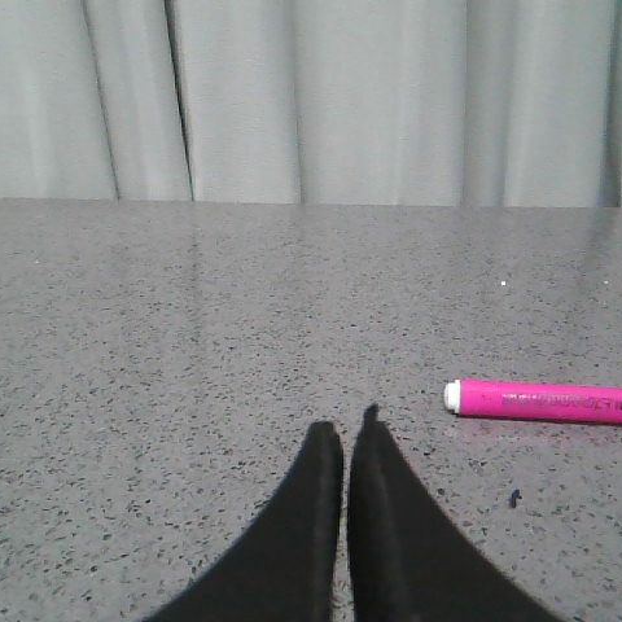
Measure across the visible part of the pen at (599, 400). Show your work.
True size ~ 1.6 cm
Endpoints: (598, 423), (600, 386)
Size in the image = sqrt((600 - 598)**2 + (423 - 386)**2) = 37 px
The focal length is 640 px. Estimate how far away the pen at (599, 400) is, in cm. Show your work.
Distance from the camera = focal length * true size / size in the image = 640 * 1.6 / 37 = 27.7 cm
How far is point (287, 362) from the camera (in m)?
0.334
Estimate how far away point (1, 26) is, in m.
0.555
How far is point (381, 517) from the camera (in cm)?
8.1
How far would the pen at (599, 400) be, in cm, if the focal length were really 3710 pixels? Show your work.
Distance from the camera = focal length * true size / size in the image = 3710 * 1.6 / 37 = 160.4 cm
